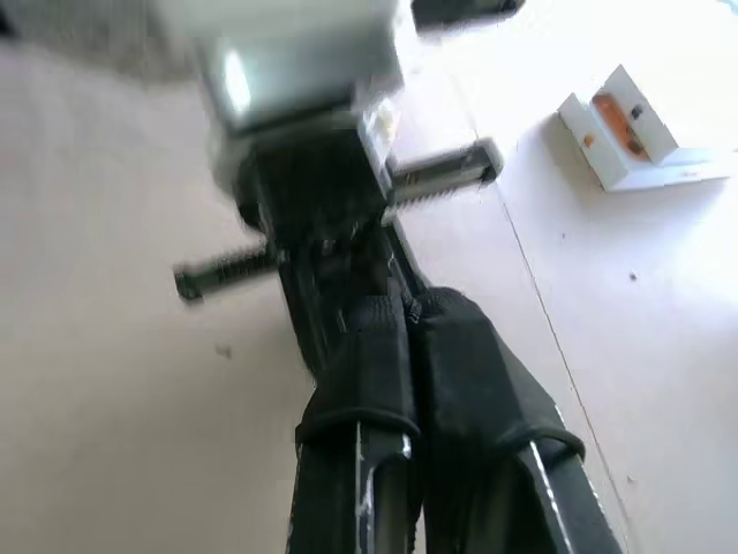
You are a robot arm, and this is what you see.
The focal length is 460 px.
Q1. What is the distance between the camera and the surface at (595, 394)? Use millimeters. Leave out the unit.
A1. 286

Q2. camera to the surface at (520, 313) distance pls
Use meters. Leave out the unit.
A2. 0.301

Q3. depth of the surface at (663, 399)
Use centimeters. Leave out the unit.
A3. 29.6

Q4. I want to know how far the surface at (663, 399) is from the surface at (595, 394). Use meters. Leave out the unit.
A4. 0.051

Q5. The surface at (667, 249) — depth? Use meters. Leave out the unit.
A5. 0.360

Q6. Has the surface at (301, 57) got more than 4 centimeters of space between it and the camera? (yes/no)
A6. Yes

